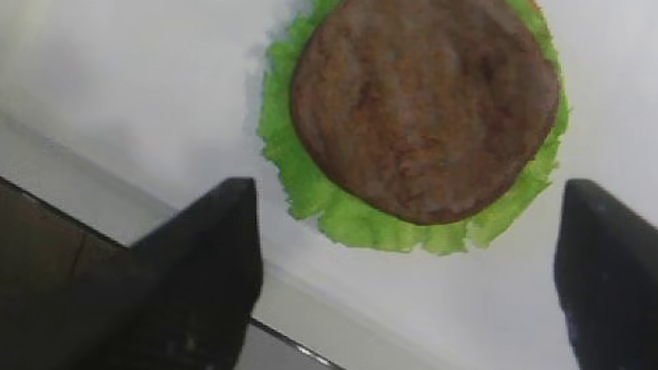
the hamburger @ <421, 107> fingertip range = 11 centimetres
